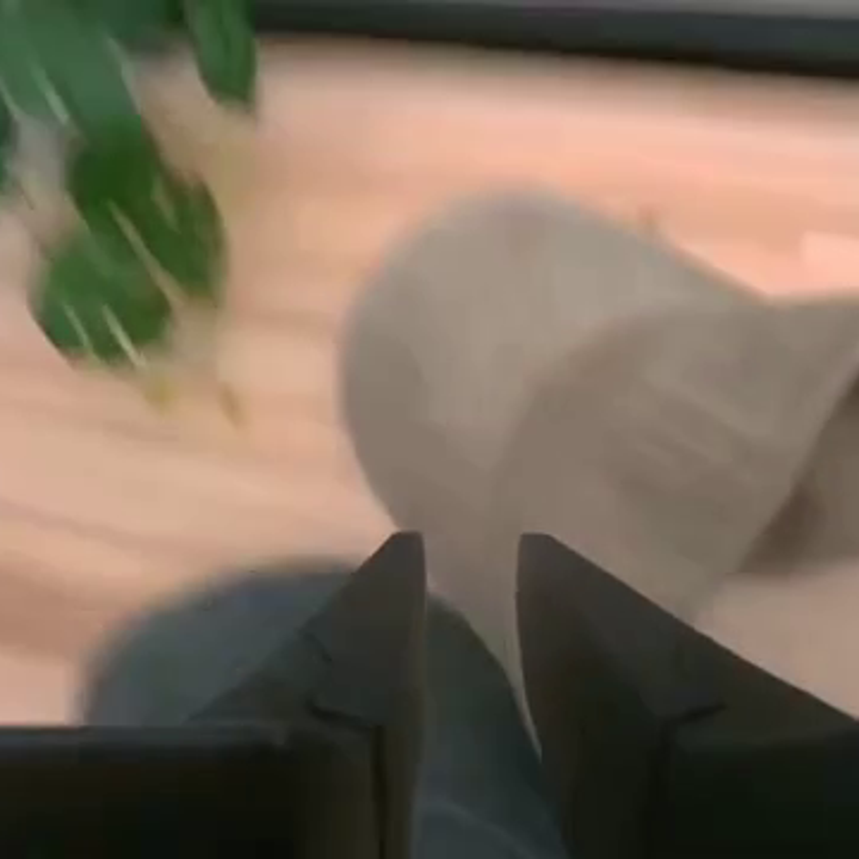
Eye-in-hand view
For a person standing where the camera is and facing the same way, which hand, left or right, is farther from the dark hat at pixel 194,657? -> right
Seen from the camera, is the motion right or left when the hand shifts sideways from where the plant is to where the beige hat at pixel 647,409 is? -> right
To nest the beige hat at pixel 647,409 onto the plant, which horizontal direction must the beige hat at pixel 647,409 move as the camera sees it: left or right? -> left
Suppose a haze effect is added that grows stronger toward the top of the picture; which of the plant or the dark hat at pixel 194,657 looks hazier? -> the plant
